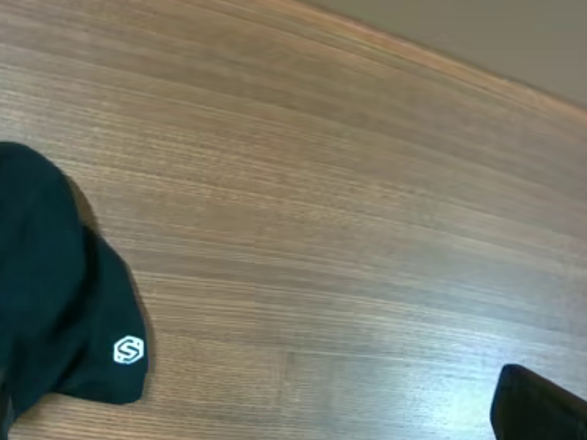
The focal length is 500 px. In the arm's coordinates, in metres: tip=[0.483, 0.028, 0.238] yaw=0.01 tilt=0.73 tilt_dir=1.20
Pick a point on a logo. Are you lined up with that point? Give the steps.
Logo: at (128, 348)
Spot straight below the gripper: (136, 341)
Gap right in the image: about -0.004 m
Gap up in the image: about -0.004 m
Image right, in the arm's axes = (cos(yaw), sin(yaw)) = (cos(0.01), sin(0.01)) = (1.000, 0.010)
Image up, in the arm's axes = (-sin(yaw), cos(yaw)) = (-0.010, 1.000)
Move = gap right * image right + gap up * image up = -0.004 * (1.000, 0.010) + (-0.004) * (-0.010, 1.000) = (-0.004, -0.004) m
New position = tip + move = (0.483, 0.028) + (-0.004, -0.004) = (0.479, 0.024) m
Length of the move = sqrt((-0.004)^2 + (-0.004)^2) = 0.006 m
Lined up (within 0.02 m)? 0.006 < 0.02, so yes
